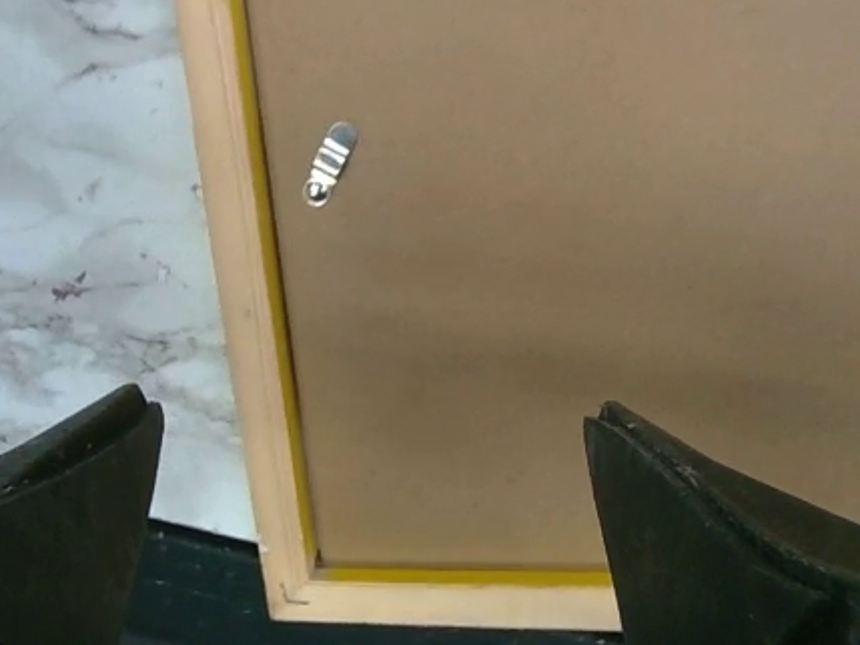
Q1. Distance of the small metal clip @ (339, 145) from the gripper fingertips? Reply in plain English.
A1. Straight-line range from the fingertips to the small metal clip @ (339, 145): 0.093 m.

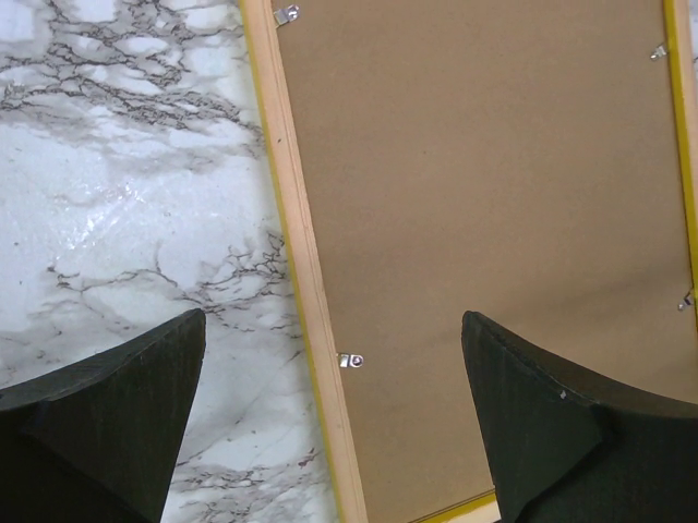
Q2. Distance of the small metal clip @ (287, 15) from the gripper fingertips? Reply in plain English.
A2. Straight-line range from the fingertips to the small metal clip @ (287, 15): 0.197 m.

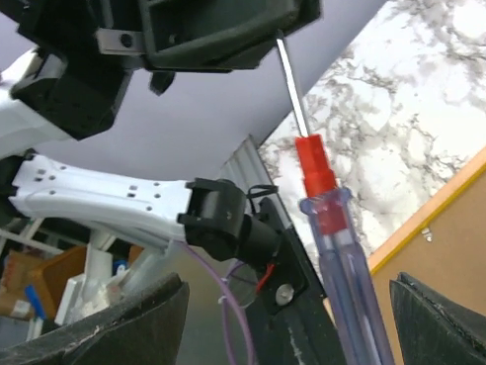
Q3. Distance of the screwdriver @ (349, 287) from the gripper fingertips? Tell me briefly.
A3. Straight-line range from the fingertips to the screwdriver @ (349, 287): 0.024 m.

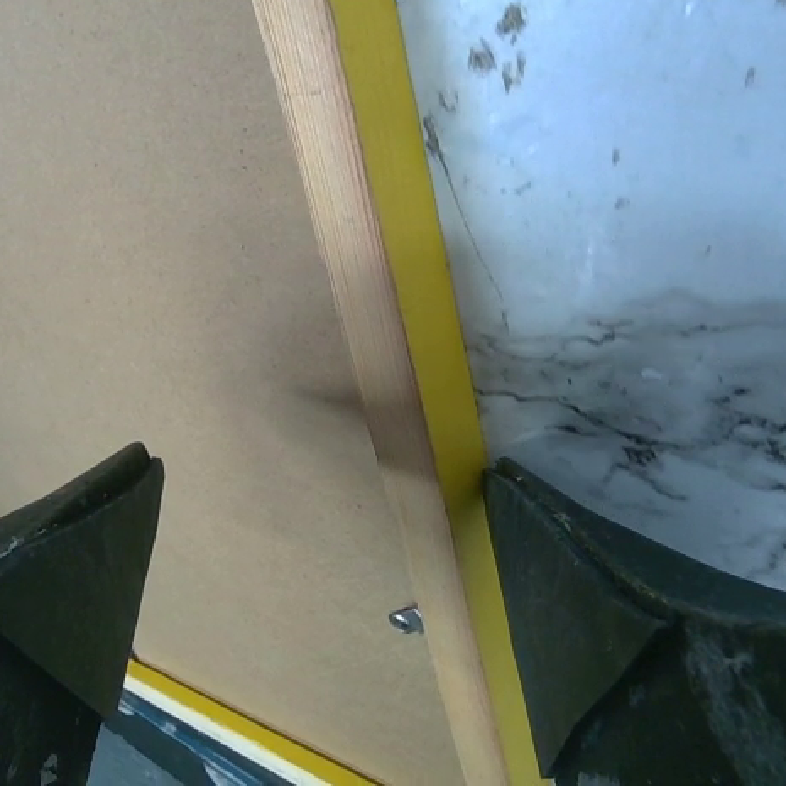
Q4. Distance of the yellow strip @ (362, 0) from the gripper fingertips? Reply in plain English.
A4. Straight-line range from the fingertips to the yellow strip @ (362, 0): 0.093 m.

